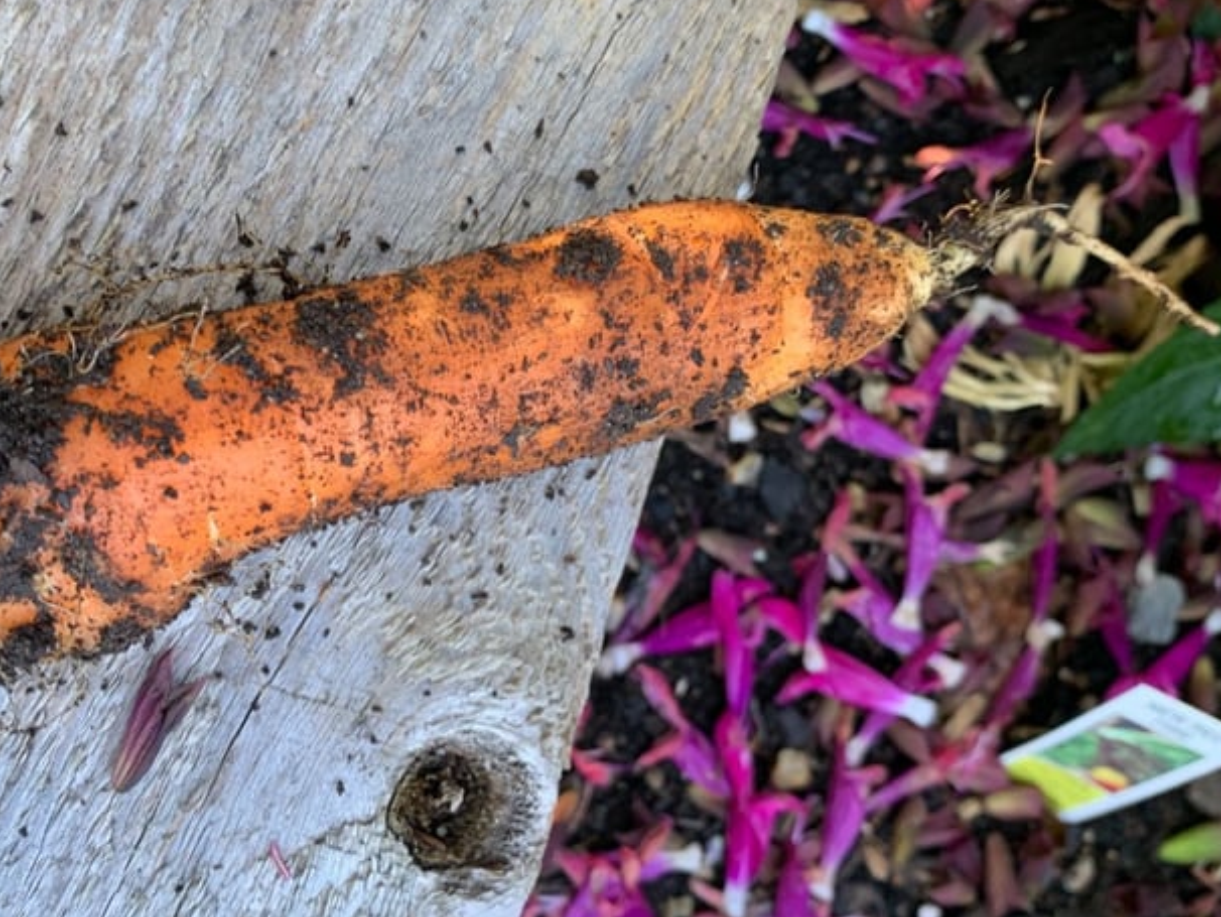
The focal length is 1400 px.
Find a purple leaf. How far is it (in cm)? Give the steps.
Location: (152, 720)
Edges: (117, 791), (174, 653)
Span in the image = sqrt((174 - 117)^2 + (791 - 653)^2) = 149 px
Actual span: about 2.1 cm
Depth = focal length * actual span / span in the image = 1400 * 2.1 / 149 = 19.7 cm
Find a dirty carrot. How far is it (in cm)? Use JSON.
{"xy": [279, 434], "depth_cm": 17.9}
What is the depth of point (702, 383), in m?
0.191
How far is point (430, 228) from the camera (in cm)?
20.2
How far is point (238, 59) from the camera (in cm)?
19.6
